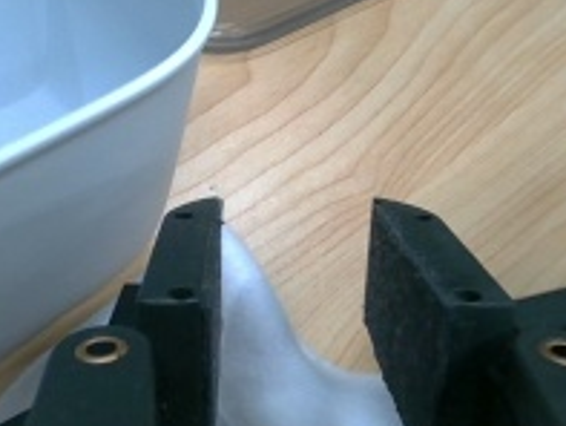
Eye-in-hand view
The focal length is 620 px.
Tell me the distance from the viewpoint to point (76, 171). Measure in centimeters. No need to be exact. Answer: 11 cm
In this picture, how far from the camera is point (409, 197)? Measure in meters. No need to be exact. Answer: 0.22 m
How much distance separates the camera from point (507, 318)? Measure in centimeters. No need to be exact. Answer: 7 cm
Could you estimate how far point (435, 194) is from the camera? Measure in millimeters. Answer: 224 mm
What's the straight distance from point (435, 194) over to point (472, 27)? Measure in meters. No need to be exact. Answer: 0.11 m
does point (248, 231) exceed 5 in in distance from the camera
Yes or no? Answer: yes
